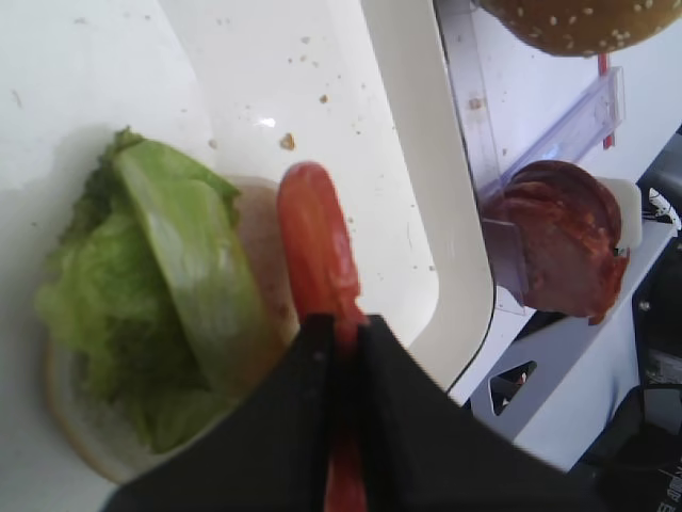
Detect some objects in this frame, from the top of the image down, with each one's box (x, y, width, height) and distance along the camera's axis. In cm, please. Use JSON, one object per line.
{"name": "sesame burger bun", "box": [481, 0, 201, 57], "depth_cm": 17.3}
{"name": "white tray", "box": [0, 0, 493, 512], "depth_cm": 16.2}
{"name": "clear plastic container", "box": [435, 0, 189, 314], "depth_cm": 31.9}
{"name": "green lettuce leaf", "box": [36, 130, 245, 322], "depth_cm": 12.4}
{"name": "sesame burger bun", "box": [45, 178, 252, 305], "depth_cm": 12.9}

